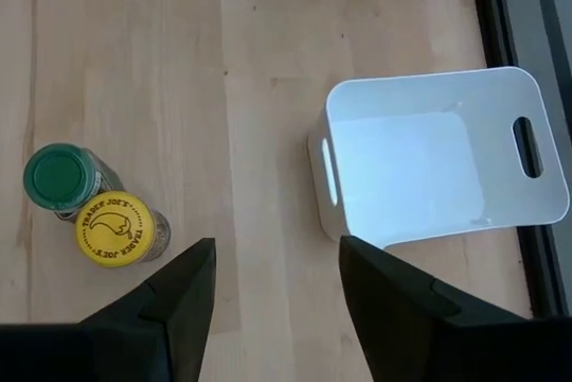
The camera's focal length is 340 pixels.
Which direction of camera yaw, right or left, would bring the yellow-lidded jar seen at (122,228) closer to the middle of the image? left
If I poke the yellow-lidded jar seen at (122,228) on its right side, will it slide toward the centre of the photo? no
